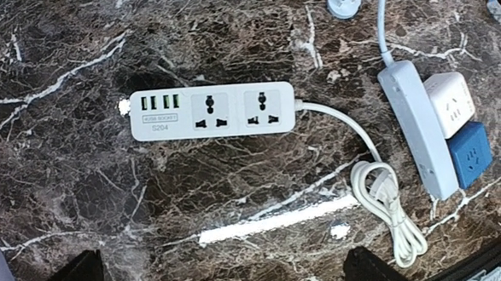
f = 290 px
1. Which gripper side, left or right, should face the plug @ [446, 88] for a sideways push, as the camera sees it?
Right.
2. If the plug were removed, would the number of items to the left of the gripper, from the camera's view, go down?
No.
